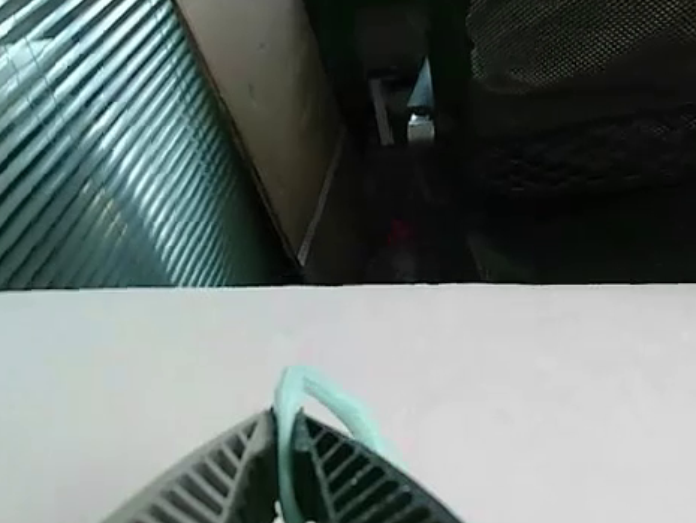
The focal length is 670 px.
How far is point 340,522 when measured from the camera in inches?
4.03

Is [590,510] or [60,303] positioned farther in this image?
[60,303]

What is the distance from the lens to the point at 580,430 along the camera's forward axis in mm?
289

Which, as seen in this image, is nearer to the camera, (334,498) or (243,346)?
(334,498)

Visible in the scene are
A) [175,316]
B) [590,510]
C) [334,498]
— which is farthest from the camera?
[175,316]

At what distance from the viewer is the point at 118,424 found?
0.33 metres

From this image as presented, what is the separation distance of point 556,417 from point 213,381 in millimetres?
166

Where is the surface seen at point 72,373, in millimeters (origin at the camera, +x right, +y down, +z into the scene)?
(-151, 62, 364)

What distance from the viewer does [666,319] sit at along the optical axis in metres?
0.32

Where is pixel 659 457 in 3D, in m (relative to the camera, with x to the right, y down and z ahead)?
(0.125, 0.079, 0.275)

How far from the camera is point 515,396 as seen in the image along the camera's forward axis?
0.31 m

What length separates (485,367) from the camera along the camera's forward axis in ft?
1.05

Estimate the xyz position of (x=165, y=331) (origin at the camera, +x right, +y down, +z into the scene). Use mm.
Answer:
(-102, 39, 373)

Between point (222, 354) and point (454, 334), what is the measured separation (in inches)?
4.78

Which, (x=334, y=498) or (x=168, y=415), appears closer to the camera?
(x=334, y=498)

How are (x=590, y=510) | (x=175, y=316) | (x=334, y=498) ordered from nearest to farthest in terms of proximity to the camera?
(x=334, y=498), (x=590, y=510), (x=175, y=316)

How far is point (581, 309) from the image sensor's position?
33.3 centimetres

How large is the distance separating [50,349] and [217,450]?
0.31 meters

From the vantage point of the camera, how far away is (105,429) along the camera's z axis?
33.3 centimetres

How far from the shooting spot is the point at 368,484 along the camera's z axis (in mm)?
109

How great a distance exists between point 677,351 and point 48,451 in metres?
0.30

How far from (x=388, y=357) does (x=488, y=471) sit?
76 millimetres

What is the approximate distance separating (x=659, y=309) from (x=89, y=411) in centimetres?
28.7
